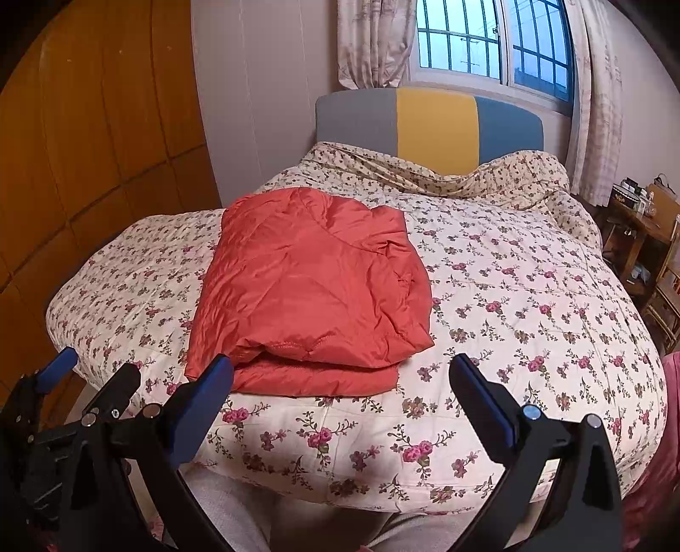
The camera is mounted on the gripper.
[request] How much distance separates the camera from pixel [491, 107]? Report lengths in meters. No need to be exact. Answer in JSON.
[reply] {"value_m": 0.85}
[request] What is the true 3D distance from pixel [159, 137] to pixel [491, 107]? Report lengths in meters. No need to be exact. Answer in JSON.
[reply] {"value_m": 1.80}
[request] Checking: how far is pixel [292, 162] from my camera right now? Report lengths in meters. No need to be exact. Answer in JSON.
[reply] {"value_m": 1.54}
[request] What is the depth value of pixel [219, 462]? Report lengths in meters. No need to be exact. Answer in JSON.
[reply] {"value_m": 0.23}
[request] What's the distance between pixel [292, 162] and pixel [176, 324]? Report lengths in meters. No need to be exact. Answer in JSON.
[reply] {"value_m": 1.45}
